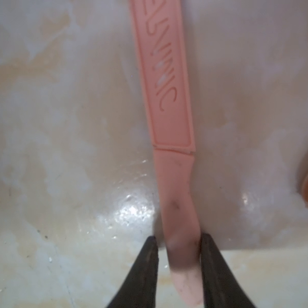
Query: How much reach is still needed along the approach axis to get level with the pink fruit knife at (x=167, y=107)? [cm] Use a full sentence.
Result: The approach depth from the fingertips to the pink fruit knife at (x=167, y=107) is about 1.6 centimetres.
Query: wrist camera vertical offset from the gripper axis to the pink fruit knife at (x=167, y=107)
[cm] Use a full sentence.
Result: The TCP, moving up or down in the tool frame to center on the pink fruit knife at (x=167, y=107), needs to go 7.0 centimetres up.
